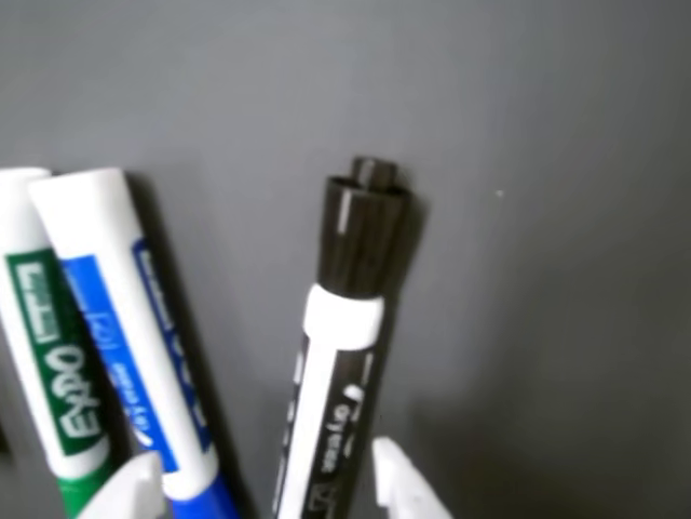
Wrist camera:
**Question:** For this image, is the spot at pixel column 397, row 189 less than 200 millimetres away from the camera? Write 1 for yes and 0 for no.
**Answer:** 1

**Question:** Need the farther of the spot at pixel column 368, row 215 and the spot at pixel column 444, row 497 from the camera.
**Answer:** The spot at pixel column 444, row 497 is further.

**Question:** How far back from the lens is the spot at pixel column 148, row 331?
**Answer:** About 97 millimetres.

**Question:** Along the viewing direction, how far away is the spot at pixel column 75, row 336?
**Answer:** Approximately 110 millimetres.

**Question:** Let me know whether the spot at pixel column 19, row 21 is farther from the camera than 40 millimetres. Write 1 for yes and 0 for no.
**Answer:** 1

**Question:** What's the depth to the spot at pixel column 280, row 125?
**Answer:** About 87 millimetres from the camera.

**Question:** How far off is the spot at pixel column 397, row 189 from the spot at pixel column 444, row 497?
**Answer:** That's roughly 92 millimetres.

